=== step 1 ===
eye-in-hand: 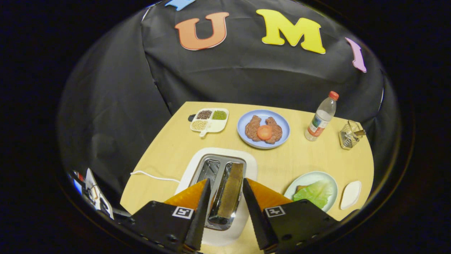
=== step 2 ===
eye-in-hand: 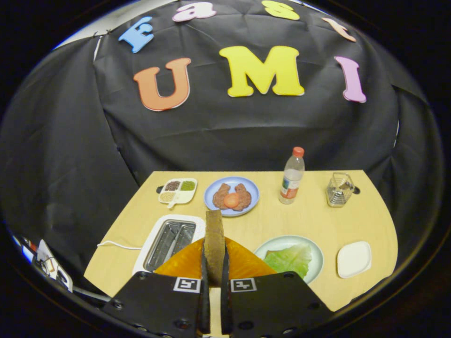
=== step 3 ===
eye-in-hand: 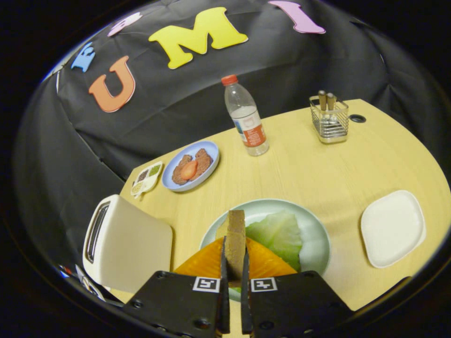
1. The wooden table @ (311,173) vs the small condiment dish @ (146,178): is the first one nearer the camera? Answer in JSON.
{"answer": true}
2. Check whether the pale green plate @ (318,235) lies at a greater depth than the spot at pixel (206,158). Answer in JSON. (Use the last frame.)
{"answer": false}
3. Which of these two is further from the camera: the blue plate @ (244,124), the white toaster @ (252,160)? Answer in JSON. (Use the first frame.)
{"answer": "blue plate"}
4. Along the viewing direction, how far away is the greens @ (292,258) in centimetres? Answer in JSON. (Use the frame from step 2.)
{"answer_cm": 28.5}
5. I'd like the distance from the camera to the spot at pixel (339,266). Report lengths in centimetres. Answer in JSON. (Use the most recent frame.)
{"answer_cm": 11.8}
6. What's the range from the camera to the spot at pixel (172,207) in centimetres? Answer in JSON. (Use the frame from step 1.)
{"answer_cm": 5.7}
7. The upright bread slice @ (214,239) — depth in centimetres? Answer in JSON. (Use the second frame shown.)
{"answer_cm": 11.1}
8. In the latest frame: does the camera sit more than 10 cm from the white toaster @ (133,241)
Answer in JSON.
{"answer": true}
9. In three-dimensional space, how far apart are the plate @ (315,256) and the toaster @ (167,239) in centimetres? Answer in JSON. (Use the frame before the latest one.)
{"answer_cm": 38.0}
